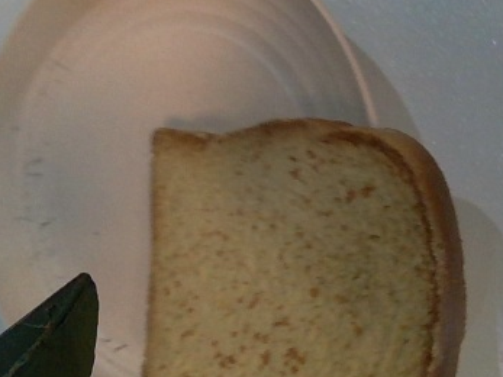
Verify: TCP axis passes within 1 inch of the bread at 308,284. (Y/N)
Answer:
N
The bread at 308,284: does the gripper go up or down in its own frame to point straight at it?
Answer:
down
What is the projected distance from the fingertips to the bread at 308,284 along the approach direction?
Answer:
71 millimetres
